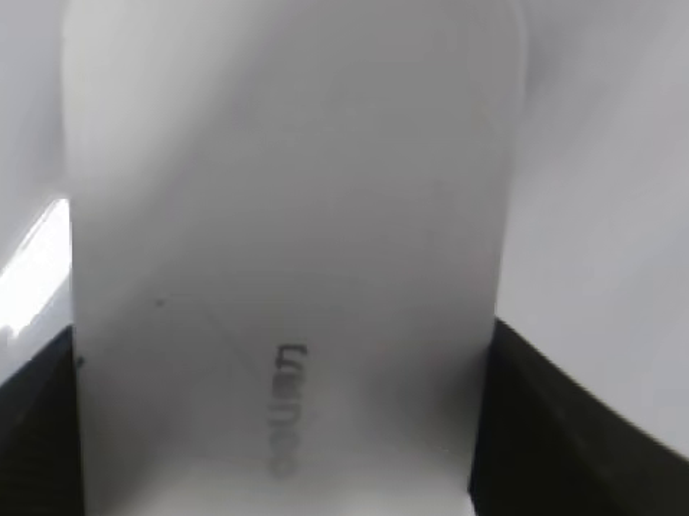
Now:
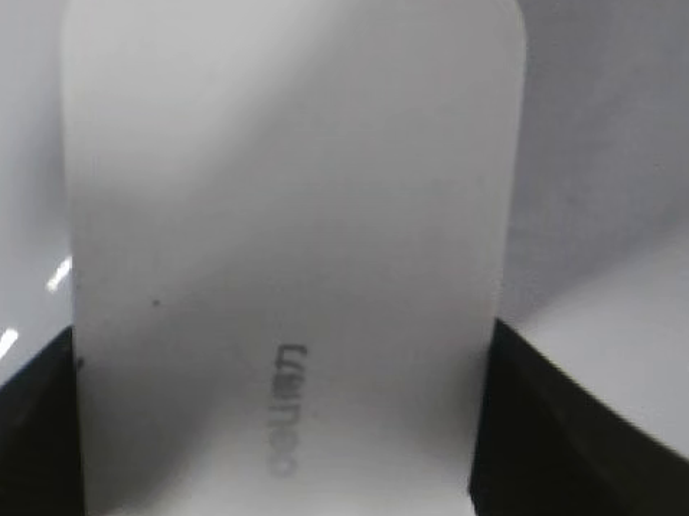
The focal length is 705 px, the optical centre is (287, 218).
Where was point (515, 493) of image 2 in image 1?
on the gripper
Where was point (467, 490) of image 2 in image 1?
moved
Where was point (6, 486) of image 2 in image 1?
on the gripper
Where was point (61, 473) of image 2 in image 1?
on the gripper
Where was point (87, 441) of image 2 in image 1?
on the gripper
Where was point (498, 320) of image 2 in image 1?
on the gripper
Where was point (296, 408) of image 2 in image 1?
moved
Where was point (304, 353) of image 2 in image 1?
moved
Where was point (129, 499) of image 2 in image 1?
moved
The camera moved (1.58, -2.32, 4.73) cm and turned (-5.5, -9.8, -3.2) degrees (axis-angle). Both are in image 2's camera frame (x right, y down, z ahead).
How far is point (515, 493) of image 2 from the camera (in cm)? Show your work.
Match in image 1: it moves with the camera, so can't triangulate
Depth: about 9.6 cm
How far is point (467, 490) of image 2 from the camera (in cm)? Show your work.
Match in image 1: it moved, so can't triangulate
Depth: about 11.4 cm
